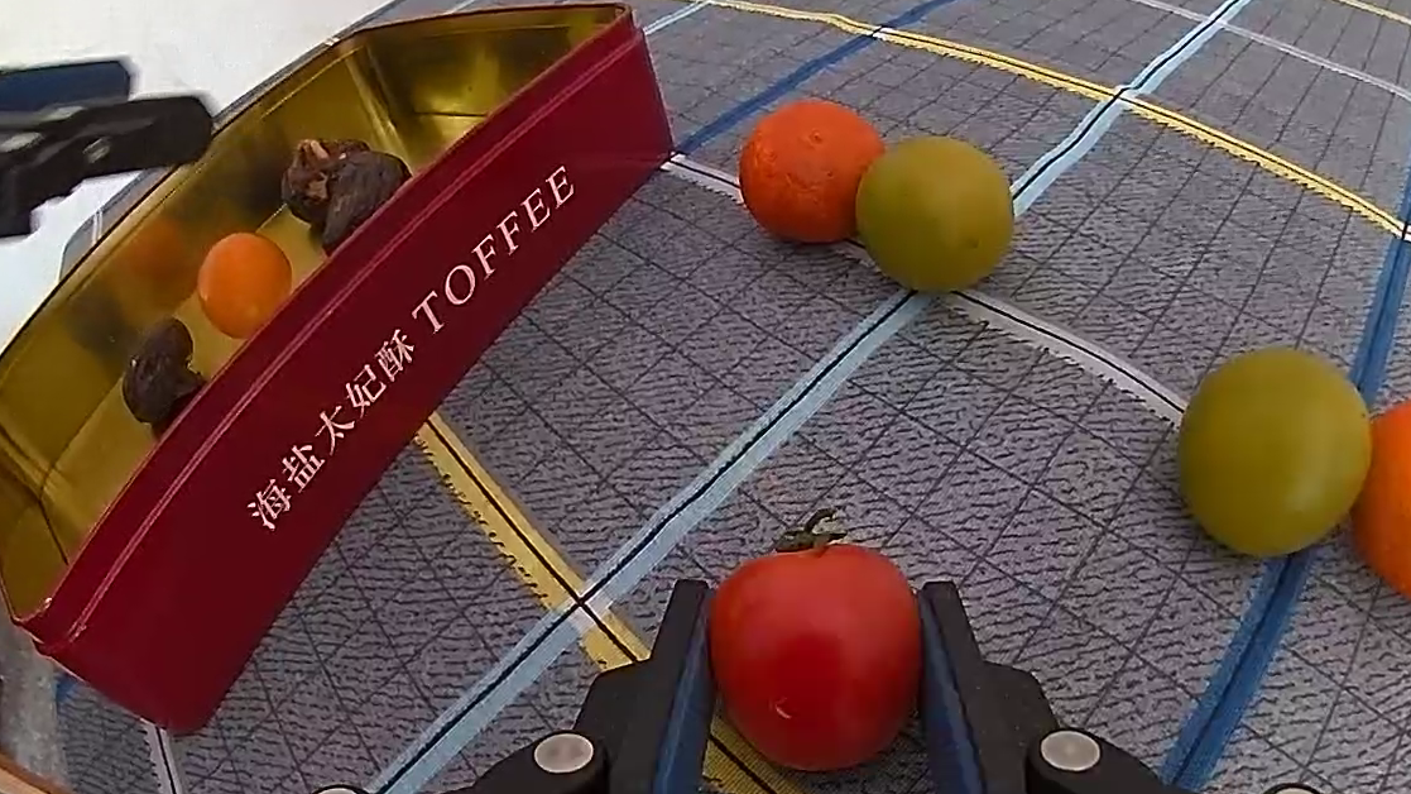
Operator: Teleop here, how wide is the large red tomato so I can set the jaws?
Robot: That'd be about 3.1 cm.
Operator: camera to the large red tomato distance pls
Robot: It's about 9.8 cm away.
